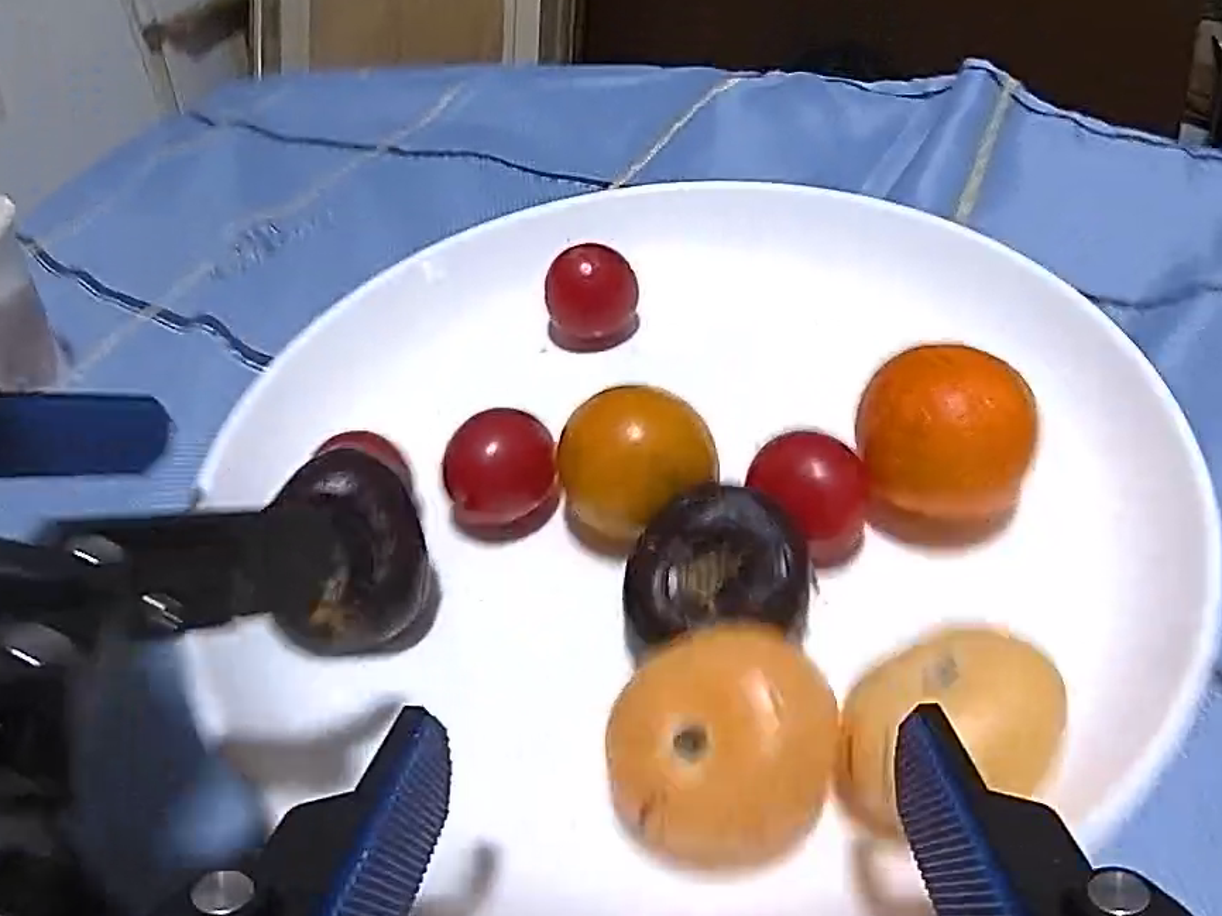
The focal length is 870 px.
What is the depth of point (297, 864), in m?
0.080
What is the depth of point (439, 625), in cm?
20.6
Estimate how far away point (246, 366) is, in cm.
29.6
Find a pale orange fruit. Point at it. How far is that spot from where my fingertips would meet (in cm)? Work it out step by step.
Where the fingertips would meet: pixel (683, 740), depth ≈ 12.9 cm
Pale orange fruit: pixel (720, 767), depth ≈ 14.7 cm
Ahead = object depth - fingertip depth = 14.7 - 12.9 = 1.8 cm
Right of the fingertips ≈ 0.7 cm
Down from the fingertips ≈ 1.0 cm
Straight-line distance = √(ahead² + right² + down²) = √(1.8² + 0.7² + 1.0²) = 2.2 cm
